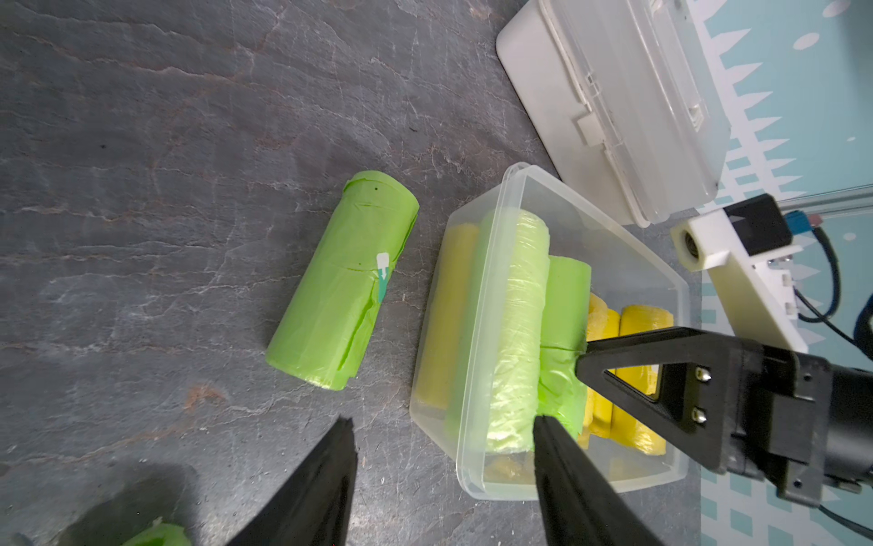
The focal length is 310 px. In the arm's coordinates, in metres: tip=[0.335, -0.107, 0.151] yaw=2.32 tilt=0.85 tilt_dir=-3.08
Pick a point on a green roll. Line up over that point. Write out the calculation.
Green roll: at (316, 349)
Where the gripper would land: (343, 383)
Offset right in the picture ≈ -0.016 m
Offset up in the picture ≈ 0.019 m
Picture right, in the arm's axes = (cos(yaw), sin(yaw)) = (cos(2.32), sin(2.32)) = (-0.681, 0.732)
Picture up, in the arm's axes = (-sin(yaw), cos(yaw)) = (-0.732, -0.681)
Move = offset right * picture right + offset up * picture up = -0.016 * (-0.681, 0.732) + 0.019 * (-0.732, -0.681) = (-0.003, -0.025) m
New position = tip + move = (0.335, -0.107) + (-0.003, -0.025) = (0.332, -0.132) m
Distance to move = sqrt((-0.003)^2 + (-0.025)^2) = 0.025 m
Lined up before the move (within 0.02 m)? 0.025 >= 0.02, so no
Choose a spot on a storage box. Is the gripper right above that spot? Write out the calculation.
Storage box: at (604, 63)
Where the gripper would land: (343, 383)
Offset right in the picture ≈ 0.209 m
Offset up in the picture ≈ 0.247 m
Picture right, in the arm's axes = (cos(yaw), sin(yaw)) = (cos(2.32), sin(2.32)) = (-0.681, 0.732)
Picture up, in the arm's axes = (-sin(yaw), cos(yaw)) = (-0.732, -0.681)
Move = offset right * picture right + offset up * picture up = 0.209 * (-0.681, 0.732) + 0.247 * (-0.732, -0.681) = (-0.323, -0.015) m
New position = tip + move = (0.335, -0.107) + (-0.323, -0.015) = (0.012, -0.122) m
Distance to move = sqrt((-0.323)^2 + (-0.015)^2) = 0.323 m
Lined up (within 0.02 m)? 0.323 >= 0.02, so no
